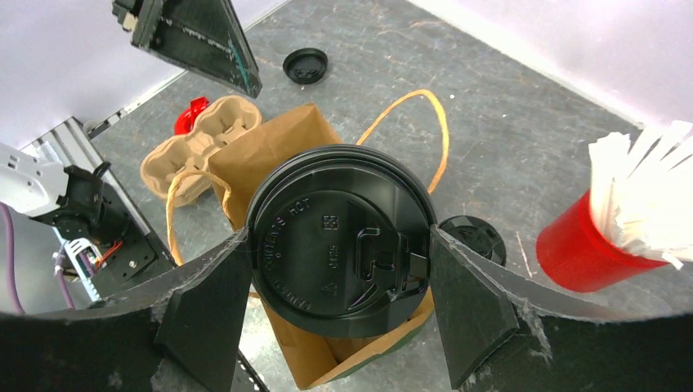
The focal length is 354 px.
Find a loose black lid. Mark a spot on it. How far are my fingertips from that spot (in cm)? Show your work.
Where the fingertips would meet: pixel (341, 237), depth ≈ 15.0 cm
Loose black lid: pixel (305, 65), depth ≈ 72.2 cm
Ahead = object depth - fingertip depth = 72.2 - 15.0 = 57.2 cm
Right of the fingertips ≈ -7.9 cm
Down from the fingertips ≈ -28.6 cm
Straight-line distance = sqrt(ahead^2 + right^2 + down^2) = sqrt(57.2^2 + (-7.9)^2 + (-28.6)^2) = 64.4 cm
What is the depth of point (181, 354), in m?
0.080
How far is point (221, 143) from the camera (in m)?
0.610
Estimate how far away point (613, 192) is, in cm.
34.2
